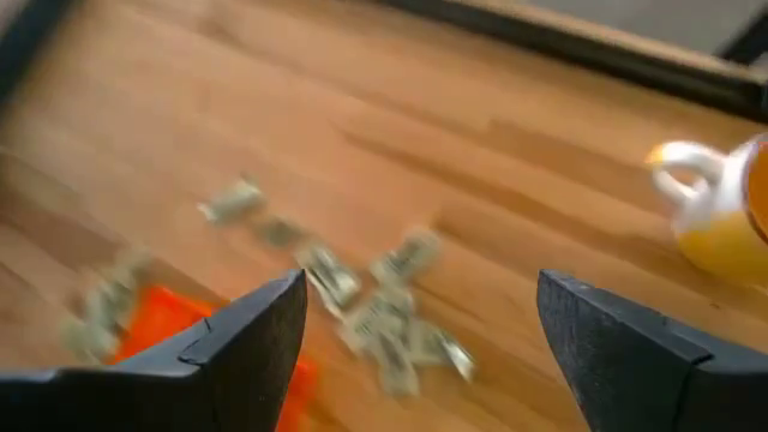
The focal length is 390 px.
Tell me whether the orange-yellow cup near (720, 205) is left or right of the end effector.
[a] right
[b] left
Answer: [a]
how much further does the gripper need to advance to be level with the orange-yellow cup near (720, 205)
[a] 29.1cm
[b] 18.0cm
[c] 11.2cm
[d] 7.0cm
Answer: [c]
